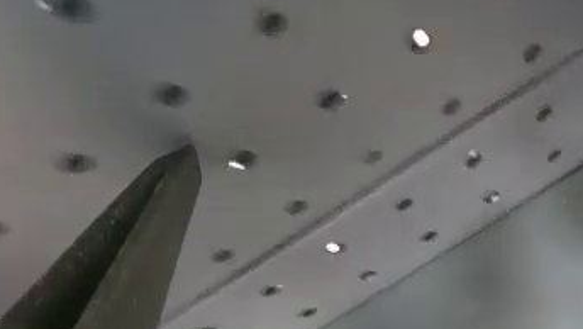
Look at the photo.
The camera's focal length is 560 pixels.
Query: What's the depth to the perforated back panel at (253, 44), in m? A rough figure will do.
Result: 0.11 metres
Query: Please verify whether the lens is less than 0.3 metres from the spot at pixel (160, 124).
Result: yes
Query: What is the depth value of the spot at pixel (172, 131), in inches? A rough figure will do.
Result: 5 inches
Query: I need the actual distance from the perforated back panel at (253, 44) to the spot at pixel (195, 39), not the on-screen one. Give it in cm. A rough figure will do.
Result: 1 centimetre
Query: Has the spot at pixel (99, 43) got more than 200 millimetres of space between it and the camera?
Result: no
